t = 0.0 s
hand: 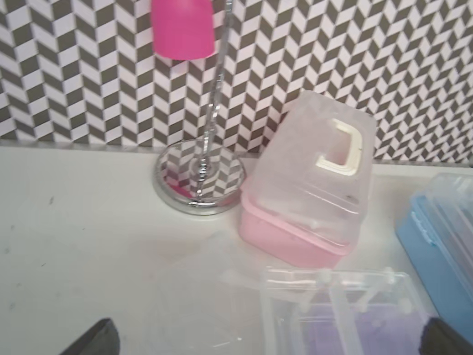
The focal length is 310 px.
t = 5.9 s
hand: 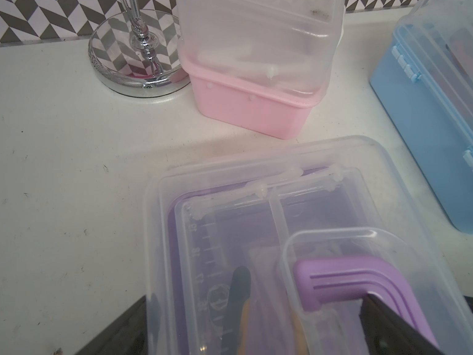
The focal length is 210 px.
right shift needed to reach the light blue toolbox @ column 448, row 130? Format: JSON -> {"estimate": true}
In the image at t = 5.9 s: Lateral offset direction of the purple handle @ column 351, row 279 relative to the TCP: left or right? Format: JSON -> {"estimate": "right"}
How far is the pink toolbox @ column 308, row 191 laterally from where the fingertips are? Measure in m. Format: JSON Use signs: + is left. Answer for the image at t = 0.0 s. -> {"left_m": -0.070}
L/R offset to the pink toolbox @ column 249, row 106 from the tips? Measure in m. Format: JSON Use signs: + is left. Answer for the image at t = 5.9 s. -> {"left_m": -0.006}
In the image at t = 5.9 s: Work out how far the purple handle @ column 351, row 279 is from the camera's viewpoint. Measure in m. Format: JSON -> {"estimate_m": 0.083}
